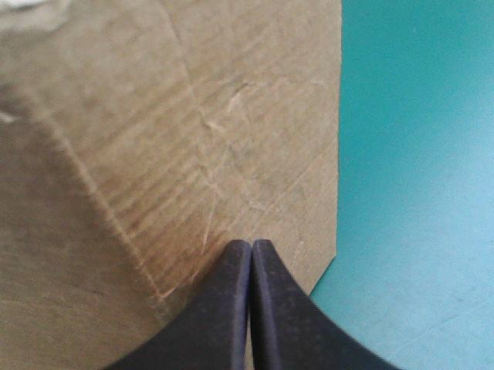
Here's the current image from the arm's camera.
Query: Distance from the end of the fingers to the board at (155,154), please. (in cm) Reply in plain English.
Result: The board at (155,154) is 5.9 cm away.
